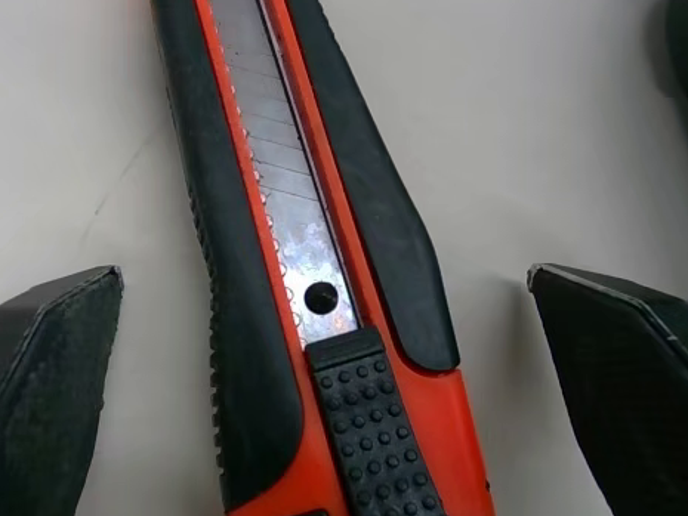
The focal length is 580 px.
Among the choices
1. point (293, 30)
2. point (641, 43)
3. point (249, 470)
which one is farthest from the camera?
point (641, 43)

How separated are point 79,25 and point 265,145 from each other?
0.169 ft

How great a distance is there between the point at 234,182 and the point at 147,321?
0.029 m

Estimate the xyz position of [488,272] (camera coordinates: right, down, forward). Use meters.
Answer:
(0.027, 0.003, 0.109)

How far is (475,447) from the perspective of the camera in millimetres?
78

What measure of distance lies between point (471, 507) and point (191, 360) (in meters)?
0.048

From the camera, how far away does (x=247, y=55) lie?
94 millimetres

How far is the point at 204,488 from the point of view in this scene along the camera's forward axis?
8.9 centimetres

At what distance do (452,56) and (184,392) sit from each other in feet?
0.285

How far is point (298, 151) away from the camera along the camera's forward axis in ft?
0.293

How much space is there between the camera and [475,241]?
0.111 m

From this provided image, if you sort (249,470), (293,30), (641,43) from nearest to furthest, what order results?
(249,470) → (293,30) → (641,43)

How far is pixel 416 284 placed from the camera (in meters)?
0.081

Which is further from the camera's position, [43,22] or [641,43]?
[641,43]

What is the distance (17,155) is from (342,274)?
0.064m

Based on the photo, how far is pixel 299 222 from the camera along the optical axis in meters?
0.085

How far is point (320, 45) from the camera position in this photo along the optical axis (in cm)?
9.5

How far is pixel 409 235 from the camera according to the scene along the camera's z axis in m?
0.084

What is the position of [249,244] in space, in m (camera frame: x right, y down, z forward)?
(-0.013, -0.002, 0.081)

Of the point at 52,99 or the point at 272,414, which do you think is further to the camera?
the point at 52,99

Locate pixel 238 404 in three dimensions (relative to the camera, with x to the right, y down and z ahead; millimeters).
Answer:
(-13, 19, 73)

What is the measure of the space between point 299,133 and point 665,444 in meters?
0.064

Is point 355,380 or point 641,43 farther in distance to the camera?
point 641,43
